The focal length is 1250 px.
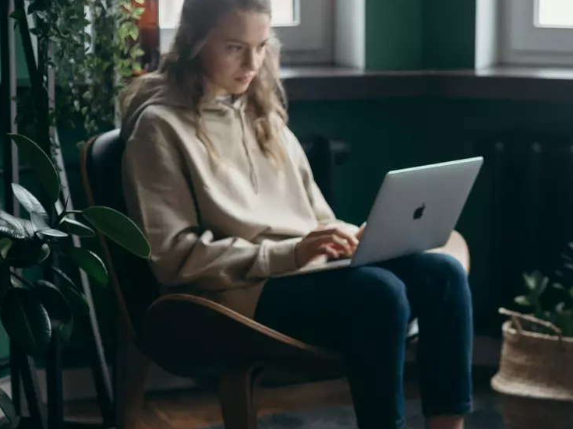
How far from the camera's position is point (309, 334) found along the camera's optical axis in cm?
236

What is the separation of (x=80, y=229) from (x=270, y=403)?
3.32ft

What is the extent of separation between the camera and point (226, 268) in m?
2.38

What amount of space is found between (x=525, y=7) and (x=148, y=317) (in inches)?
65.4

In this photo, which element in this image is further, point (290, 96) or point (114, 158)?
point (290, 96)

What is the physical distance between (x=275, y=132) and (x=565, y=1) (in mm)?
1202

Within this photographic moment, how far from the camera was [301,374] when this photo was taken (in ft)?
7.86

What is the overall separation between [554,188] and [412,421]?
0.74 meters

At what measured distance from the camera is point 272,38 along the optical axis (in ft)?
8.78

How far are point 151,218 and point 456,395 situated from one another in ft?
2.25

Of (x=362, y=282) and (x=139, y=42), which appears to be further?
(x=139, y=42)

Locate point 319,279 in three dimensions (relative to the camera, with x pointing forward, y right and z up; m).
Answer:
(2.40, 0.06, -0.12)

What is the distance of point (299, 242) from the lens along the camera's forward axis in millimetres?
2408

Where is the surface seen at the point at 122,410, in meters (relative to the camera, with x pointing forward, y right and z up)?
(2.72, -0.35, -0.43)

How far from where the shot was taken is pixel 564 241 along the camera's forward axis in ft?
10.8

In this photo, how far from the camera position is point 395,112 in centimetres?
352

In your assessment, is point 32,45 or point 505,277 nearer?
point 32,45

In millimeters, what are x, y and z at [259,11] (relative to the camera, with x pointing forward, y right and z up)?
(2511, -54, 406)

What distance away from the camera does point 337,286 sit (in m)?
2.36

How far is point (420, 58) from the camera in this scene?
138 inches

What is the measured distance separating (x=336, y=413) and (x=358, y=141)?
0.80m
